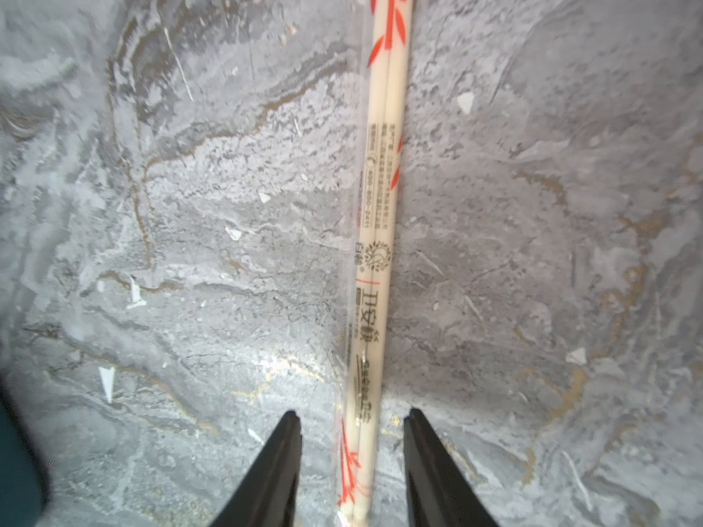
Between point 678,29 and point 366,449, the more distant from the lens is point 366,449.
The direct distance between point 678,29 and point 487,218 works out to 0.067 meters.
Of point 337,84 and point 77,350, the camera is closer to point 337,84.
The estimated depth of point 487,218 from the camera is 0.099 meters.
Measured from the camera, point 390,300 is 0.110 meters away.
